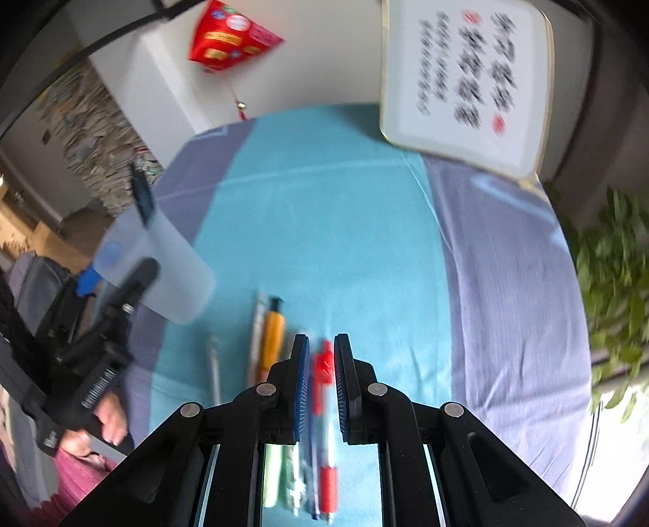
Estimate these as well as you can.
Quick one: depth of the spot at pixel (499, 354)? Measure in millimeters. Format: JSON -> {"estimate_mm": 144}
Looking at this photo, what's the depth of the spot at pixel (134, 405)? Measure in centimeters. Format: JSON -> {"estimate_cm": 17.7}
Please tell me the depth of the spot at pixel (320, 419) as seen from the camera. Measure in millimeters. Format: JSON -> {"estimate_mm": 149}
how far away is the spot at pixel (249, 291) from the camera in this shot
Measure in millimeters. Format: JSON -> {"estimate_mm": 211}
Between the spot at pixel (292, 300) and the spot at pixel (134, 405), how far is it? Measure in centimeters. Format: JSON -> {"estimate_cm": 20.6}
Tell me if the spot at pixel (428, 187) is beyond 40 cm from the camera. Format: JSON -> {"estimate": false}
